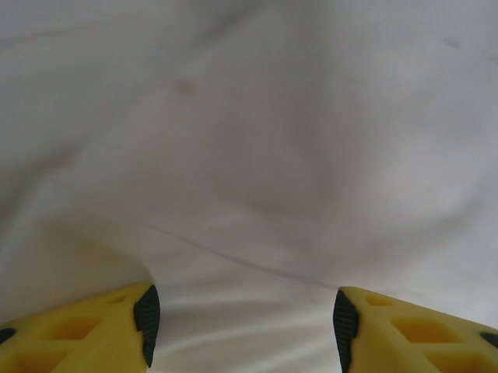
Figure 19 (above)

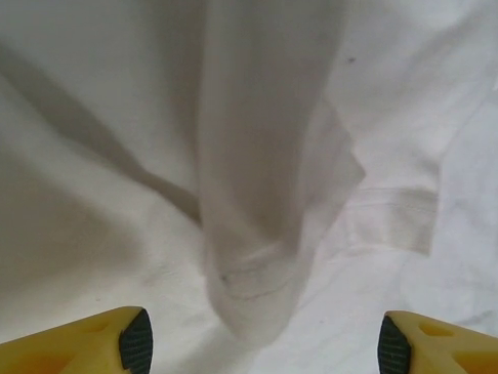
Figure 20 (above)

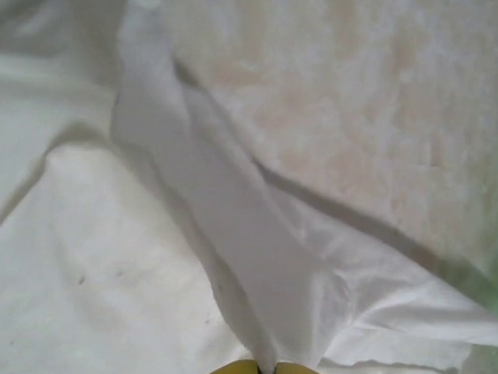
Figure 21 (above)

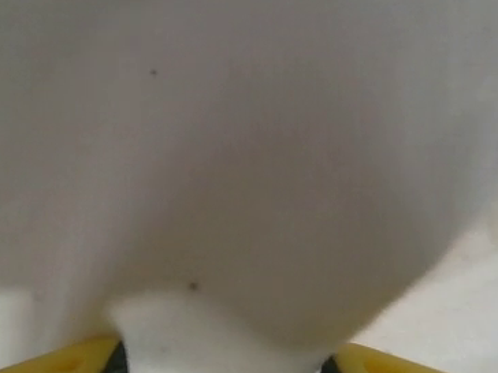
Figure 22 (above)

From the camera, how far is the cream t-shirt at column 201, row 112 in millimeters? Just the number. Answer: 93
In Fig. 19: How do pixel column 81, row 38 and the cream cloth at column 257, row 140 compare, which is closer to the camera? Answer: pixel column 81, row 38
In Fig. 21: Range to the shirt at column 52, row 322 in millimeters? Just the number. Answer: 240
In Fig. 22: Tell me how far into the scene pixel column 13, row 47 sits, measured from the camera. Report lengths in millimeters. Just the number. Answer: 85
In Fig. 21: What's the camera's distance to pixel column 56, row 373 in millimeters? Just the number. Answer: 244
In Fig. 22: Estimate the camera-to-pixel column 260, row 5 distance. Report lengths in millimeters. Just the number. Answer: 84
